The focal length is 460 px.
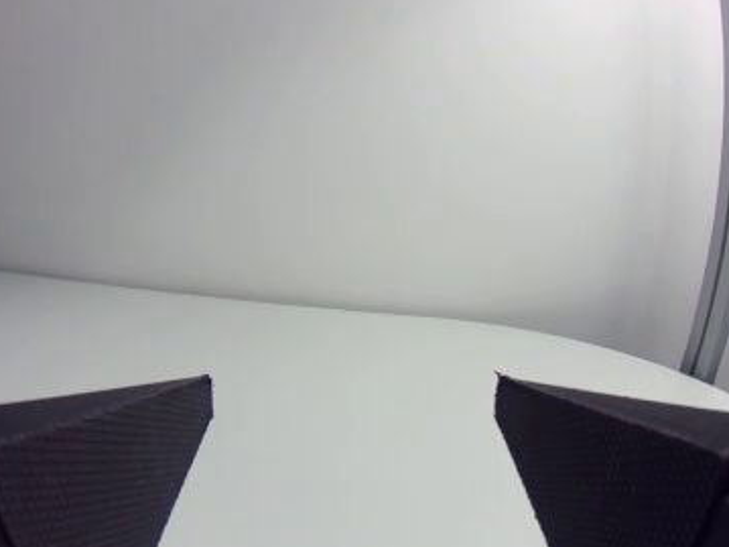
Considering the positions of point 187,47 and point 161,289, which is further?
point 161,289

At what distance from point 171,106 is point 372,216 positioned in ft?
1.33

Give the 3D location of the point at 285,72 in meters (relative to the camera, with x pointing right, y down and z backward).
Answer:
(-0.132, -0.335, -0.713)

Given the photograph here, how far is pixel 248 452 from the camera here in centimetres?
37.5

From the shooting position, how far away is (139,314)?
67.2 cm

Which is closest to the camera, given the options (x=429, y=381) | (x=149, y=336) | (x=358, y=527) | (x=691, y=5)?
(x=358, y=527)

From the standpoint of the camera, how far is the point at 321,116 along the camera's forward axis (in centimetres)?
73.1

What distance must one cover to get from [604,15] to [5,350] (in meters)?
1.10

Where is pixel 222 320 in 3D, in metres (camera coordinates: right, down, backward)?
(-0.219, 0.072, -0.688)

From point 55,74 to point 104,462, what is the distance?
962 millimetres

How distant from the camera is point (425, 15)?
0.68 m

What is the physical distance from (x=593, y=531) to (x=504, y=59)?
30.65 inches

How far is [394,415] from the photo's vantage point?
1.509ft

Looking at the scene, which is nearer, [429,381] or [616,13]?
[429,381]

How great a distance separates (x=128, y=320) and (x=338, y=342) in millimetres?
323

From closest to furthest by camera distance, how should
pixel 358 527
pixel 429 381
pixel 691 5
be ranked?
pixel 358 527
pixel 429 381
pixel 691 5

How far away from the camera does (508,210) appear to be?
0.76 m

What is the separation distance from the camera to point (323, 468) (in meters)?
0.36

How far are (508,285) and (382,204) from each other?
26.6 cm

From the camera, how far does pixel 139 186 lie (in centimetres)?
76.3

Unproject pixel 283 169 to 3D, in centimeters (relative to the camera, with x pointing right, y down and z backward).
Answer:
(-13.6, -17.3, -75.4)

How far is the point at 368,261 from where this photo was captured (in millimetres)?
789

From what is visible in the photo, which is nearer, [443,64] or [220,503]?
[220,503]
